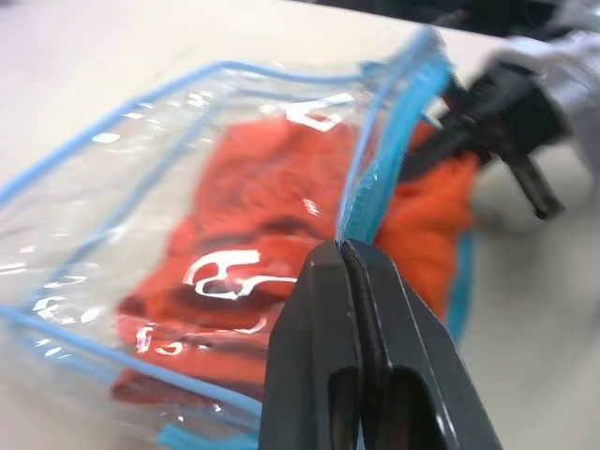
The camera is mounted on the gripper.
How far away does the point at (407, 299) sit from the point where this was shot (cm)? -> approximately 7 cm
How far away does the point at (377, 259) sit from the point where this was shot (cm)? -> approximately 7 cm
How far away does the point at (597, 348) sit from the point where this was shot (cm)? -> approximately 20 cm
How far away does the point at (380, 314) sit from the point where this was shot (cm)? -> approximately 6 cm
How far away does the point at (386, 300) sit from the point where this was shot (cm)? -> approximately 7 cm
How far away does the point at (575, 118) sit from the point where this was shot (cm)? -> approximately 18 cm
